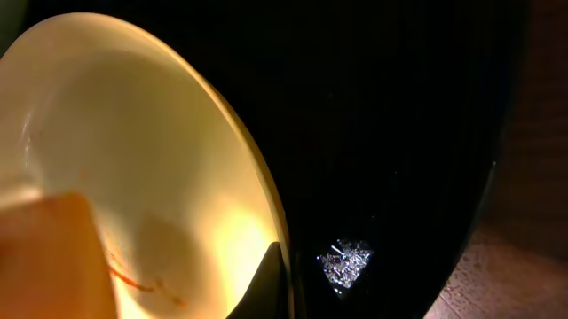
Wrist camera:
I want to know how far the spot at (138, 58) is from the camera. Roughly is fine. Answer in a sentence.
The depth at the spot at (138, 58) is 124 mm.
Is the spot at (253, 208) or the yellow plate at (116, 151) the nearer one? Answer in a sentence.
In this photo, of the spot at (253, 208) and the yellow plate at (116, 151), the one closer to the camera is the spot at (253, 208).
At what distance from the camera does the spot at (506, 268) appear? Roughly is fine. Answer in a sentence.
The estimated depth of the spot at (506, 268) from the camera is 88 mm.
